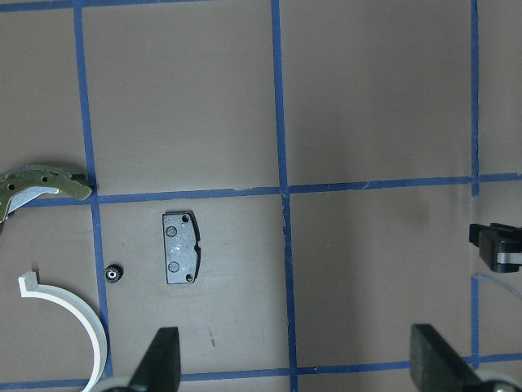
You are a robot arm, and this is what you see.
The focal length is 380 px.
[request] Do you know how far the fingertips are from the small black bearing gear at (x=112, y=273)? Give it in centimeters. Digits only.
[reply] 37.9
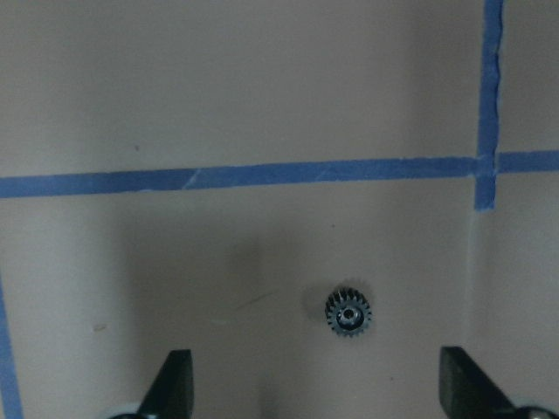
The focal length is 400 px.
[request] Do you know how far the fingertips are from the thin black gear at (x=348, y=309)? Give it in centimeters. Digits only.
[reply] 4.5
